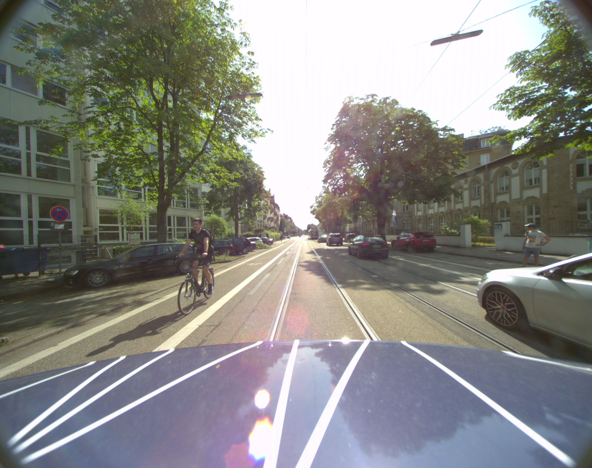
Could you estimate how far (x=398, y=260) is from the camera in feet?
40.0

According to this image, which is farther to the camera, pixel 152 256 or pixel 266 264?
pixel 266 264

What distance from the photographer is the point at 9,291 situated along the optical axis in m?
7.39

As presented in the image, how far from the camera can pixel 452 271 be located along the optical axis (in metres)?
8.79

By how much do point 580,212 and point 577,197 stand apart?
1.11m

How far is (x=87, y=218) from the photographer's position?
16680mm

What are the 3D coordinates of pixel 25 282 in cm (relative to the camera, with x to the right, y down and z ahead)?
(-1139, 192, 873)

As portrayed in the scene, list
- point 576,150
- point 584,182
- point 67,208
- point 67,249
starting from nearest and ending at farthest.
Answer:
point 576,150 < point 67,249 < point 67,208 < point 584,182

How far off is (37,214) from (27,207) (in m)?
0.53

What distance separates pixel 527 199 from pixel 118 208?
108 feet

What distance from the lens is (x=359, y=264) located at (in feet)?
36.4

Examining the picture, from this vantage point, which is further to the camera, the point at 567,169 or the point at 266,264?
the point at 567,169

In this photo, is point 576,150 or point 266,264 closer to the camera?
point 576,150

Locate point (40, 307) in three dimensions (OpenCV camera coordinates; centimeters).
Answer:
(-713, 199, 579)

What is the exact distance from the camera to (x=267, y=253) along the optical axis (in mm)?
20231

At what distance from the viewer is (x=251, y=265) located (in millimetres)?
12011

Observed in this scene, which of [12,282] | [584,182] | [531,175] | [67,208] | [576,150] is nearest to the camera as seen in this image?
[576,150]

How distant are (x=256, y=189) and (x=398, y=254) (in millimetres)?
16433

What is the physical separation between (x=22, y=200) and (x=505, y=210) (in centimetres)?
3682

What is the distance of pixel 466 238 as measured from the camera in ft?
53.8

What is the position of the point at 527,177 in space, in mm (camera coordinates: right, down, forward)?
(19660, -5005, 17731)

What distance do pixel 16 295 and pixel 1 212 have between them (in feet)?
31.2

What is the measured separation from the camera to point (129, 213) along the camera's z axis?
50.9ft
